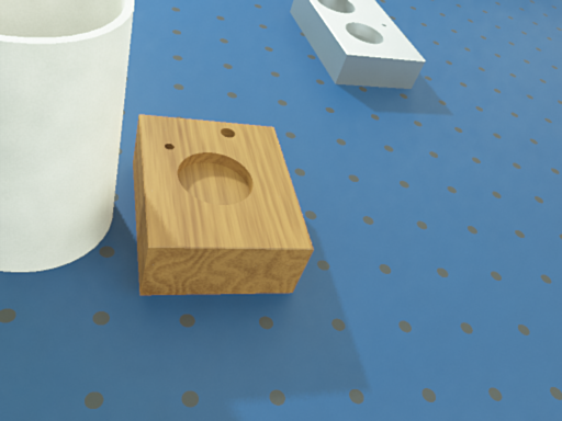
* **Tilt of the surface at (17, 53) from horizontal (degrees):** 90
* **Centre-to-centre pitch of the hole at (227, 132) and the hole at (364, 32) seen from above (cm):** 21
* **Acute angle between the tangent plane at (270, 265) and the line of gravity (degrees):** 0
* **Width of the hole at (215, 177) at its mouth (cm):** 4
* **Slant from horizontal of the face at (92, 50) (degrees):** 90
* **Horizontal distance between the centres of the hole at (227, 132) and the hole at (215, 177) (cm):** 4
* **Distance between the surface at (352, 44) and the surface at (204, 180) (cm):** 22
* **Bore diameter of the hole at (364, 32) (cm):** 3
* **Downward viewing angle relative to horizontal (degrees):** 42
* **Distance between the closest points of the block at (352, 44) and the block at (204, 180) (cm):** 14
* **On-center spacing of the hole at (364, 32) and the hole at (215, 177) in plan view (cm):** 25
